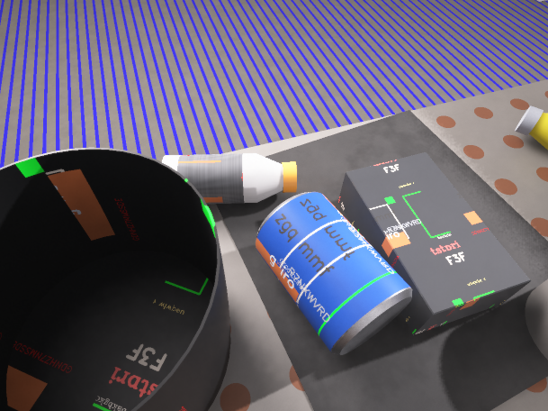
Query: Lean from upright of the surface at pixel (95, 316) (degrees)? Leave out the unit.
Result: 90
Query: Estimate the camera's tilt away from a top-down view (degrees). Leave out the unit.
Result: 38
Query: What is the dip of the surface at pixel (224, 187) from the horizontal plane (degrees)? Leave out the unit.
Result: 62
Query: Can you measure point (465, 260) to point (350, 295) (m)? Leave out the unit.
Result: 0.111
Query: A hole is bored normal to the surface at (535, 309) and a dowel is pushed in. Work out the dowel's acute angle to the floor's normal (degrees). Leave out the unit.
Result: 90
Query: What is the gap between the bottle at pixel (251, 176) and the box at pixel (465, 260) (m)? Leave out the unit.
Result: 0.044
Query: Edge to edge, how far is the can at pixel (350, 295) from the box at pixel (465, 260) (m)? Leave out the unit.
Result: 0.005
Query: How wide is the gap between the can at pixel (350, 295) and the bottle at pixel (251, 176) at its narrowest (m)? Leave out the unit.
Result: 0.035
